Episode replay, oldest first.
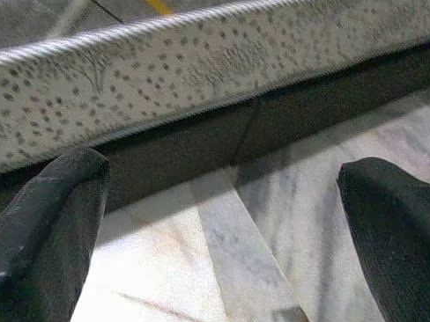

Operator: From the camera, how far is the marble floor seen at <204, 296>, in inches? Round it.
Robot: approximately 22 inches
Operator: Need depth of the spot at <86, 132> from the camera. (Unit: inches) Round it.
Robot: approximately 15 inches
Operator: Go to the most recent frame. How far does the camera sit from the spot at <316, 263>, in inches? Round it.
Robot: approximately 25 inches
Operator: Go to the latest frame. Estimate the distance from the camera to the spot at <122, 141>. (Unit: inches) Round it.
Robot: approximately 17 inches
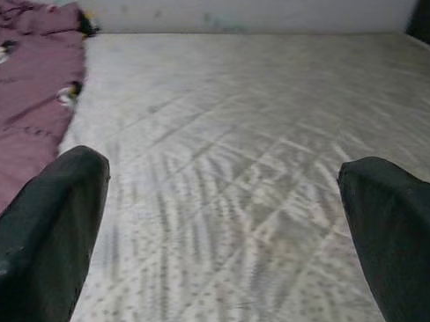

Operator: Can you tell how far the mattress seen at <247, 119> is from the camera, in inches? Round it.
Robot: approximately 34 inches
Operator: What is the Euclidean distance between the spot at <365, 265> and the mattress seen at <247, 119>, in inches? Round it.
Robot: approximately 31 inches
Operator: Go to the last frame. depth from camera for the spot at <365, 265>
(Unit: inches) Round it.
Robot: approximately 4 inches
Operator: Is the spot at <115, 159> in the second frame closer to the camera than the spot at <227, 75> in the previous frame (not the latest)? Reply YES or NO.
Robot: NO
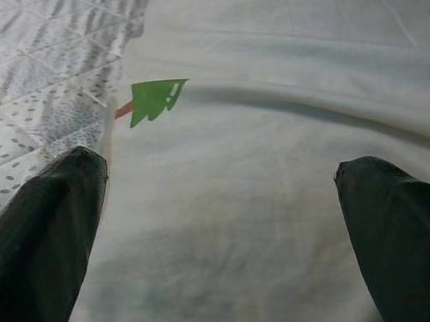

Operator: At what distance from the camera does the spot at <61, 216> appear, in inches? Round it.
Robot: approximately 3 inches
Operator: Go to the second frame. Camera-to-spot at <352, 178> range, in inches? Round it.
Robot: approximately 4 inches
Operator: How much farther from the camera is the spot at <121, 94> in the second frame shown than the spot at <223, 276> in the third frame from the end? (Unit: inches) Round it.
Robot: 13 inches
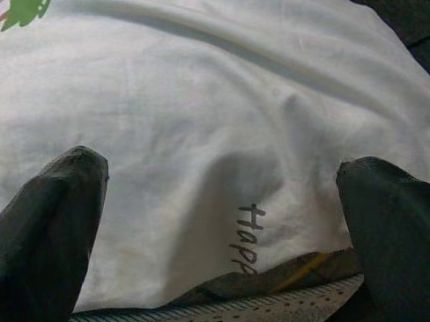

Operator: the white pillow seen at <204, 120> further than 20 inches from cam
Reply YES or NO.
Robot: NO
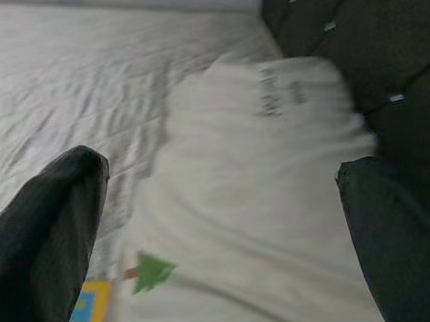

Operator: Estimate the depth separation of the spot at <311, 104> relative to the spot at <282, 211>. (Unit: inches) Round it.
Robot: approximately 6 inches
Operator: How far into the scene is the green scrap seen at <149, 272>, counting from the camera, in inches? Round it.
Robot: approximately 13 inches
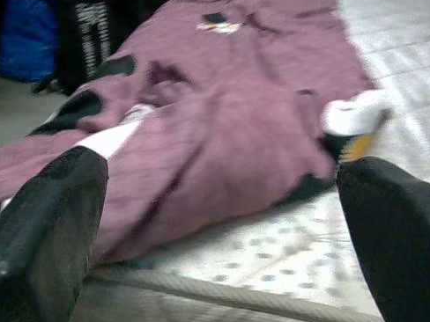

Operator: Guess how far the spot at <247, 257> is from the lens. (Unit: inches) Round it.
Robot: approximately 11 inches
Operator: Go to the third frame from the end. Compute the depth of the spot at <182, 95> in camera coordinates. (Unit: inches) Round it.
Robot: approximately 8 inches
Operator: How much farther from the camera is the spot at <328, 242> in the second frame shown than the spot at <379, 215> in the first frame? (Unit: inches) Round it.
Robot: 19 inches
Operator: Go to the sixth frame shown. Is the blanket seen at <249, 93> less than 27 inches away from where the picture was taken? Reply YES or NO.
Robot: YES
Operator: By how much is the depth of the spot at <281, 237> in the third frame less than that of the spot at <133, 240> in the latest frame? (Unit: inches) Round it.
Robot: 2 inches
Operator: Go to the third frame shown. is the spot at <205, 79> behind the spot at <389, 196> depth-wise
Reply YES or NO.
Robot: YES
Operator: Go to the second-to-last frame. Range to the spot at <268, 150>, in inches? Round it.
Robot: approximately 16 inches
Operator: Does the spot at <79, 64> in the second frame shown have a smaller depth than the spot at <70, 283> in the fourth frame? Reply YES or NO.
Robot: NO
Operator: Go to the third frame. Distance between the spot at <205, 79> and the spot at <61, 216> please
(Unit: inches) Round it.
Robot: approximately 6 inches
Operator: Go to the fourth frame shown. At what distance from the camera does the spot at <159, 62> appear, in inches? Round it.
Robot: approximately 8 inches
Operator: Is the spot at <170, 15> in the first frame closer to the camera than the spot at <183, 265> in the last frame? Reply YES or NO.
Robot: NO
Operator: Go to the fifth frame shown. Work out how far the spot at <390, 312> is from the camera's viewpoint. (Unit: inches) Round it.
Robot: approximately 3 inches
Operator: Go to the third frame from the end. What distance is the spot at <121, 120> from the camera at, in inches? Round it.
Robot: approximately 8 inches
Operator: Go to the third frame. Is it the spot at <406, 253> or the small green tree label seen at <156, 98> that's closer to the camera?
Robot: the spot at <406, 253>
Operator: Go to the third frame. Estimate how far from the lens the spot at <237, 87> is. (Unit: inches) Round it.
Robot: approximately 8 inches
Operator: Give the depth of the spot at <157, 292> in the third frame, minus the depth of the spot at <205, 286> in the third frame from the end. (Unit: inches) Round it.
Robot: -4 inches
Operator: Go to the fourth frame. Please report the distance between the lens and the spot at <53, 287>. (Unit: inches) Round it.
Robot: approximately 3 inches
